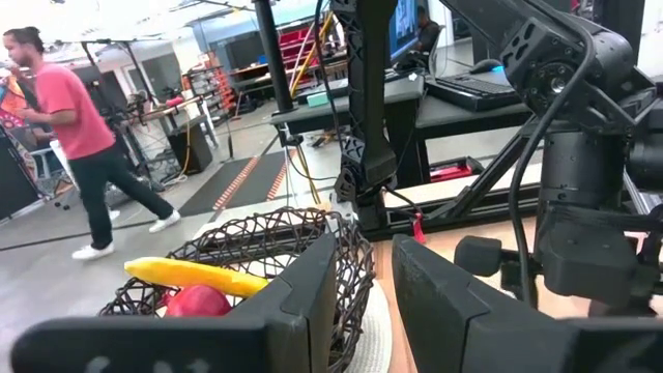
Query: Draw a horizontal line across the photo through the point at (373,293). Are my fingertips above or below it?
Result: Above
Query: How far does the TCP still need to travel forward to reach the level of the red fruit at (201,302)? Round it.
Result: 0.23 meters
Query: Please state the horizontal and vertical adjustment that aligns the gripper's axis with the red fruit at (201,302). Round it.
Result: Left: 0.17 meters and down: 0.21 meters
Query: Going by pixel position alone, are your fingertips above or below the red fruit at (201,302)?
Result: Above
